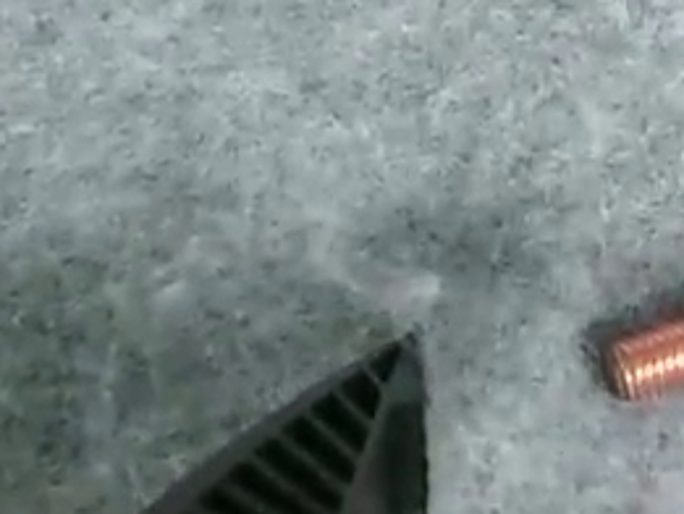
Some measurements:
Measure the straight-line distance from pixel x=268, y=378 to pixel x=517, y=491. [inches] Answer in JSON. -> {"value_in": 1.4}
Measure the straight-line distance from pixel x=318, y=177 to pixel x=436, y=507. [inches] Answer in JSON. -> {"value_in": 1.9}
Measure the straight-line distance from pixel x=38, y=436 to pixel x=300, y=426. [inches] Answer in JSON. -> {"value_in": 2.1}
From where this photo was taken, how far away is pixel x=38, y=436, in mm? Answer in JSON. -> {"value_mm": 160}
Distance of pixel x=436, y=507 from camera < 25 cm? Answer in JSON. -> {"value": true}
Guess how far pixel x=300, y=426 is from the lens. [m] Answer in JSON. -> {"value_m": 0.119}
